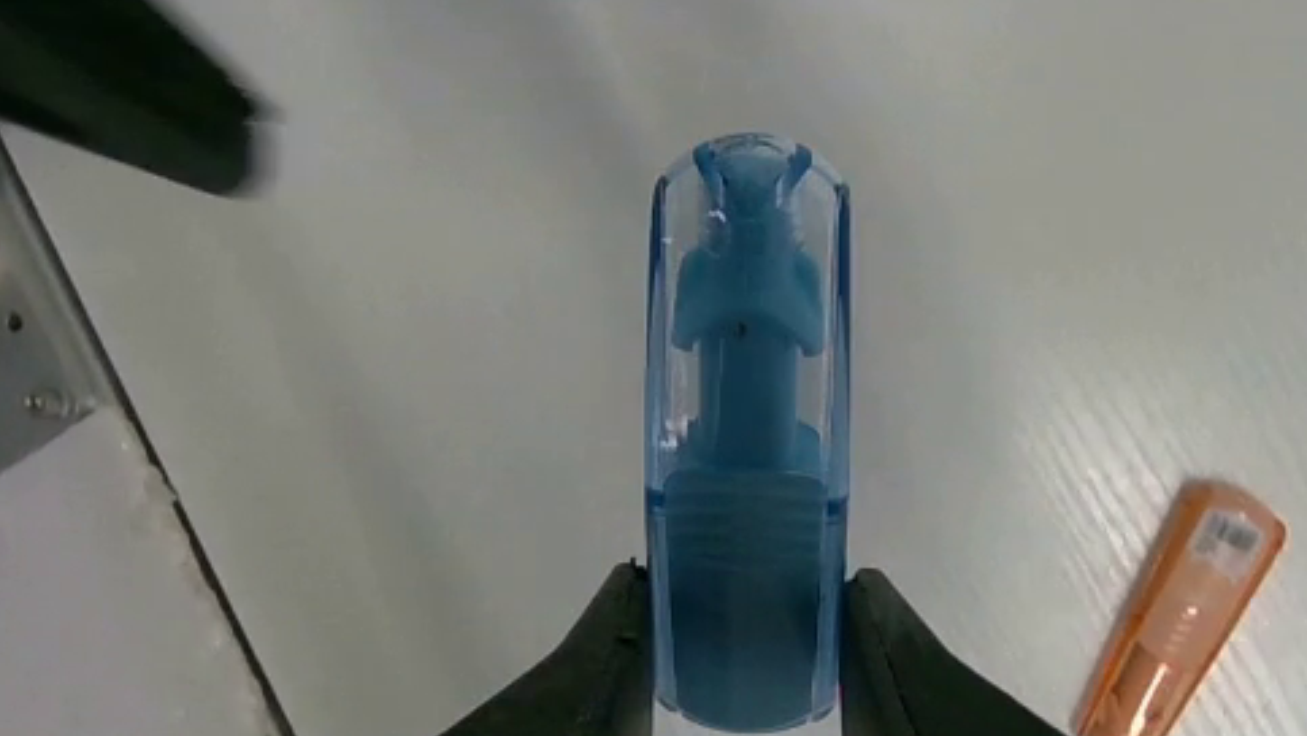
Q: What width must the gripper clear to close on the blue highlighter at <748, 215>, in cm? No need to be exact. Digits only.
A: 2
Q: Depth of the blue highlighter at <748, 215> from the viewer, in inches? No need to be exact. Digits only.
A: 4
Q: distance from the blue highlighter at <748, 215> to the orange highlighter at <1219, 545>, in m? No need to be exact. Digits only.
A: 0.22
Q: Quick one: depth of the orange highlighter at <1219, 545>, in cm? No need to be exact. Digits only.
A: 28
